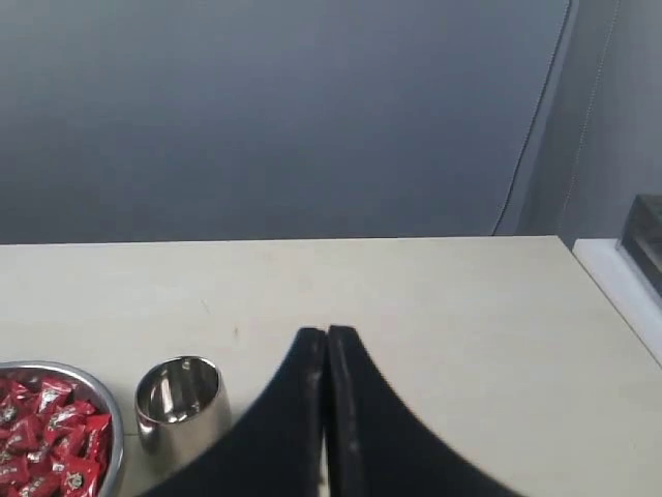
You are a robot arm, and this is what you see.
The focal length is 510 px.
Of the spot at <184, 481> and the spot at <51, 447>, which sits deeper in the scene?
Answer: the spot at <51, 447>
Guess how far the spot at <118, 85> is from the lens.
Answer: 860 mm
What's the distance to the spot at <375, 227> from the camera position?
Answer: 1041 mm
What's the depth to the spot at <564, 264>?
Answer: 673 mm
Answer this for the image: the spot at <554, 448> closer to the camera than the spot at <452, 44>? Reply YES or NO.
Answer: YES
